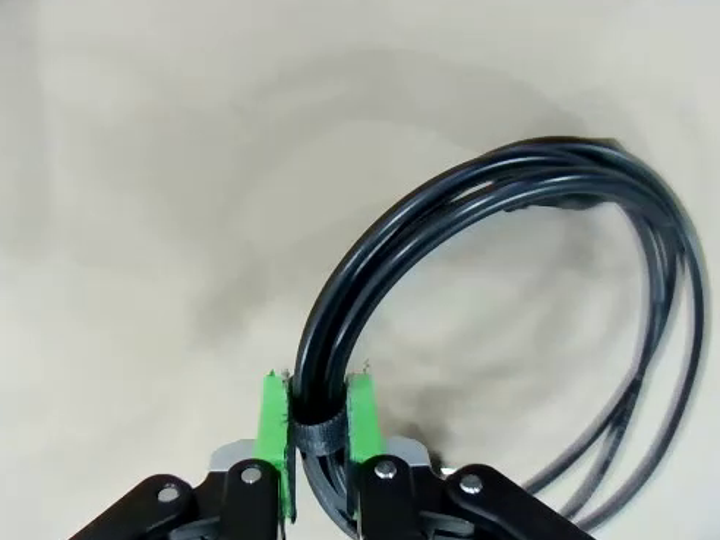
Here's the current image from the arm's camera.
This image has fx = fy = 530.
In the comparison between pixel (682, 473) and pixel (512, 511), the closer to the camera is pixel (512, 511).
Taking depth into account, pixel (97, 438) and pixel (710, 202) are 28.7 centimeters apart.
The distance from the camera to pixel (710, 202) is 19.0 centimeters.
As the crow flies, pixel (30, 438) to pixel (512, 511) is 22.2 centimeters.
